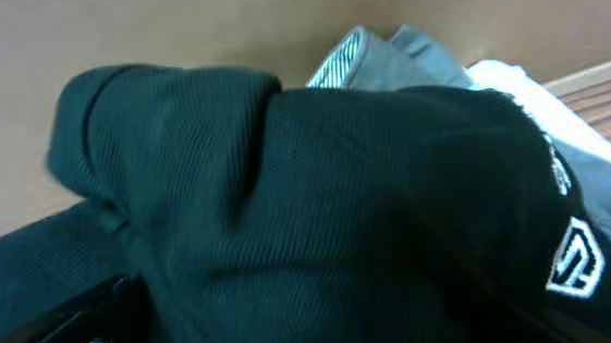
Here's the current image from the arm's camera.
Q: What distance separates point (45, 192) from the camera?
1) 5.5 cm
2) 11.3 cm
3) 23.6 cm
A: 3) 23.6 cm
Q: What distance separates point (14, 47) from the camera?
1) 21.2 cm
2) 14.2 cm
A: 2) 14.2 cm
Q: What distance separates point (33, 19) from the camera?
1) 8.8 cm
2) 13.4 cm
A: 2) 13.4 cm
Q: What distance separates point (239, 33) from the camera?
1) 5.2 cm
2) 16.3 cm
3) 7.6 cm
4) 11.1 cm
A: 2) 16.3 cm
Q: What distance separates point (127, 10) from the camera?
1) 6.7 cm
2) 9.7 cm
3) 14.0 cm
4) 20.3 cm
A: 3) 14.0 cm
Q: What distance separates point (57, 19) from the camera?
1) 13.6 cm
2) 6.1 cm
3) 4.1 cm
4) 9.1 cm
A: 1) 13.6 cm
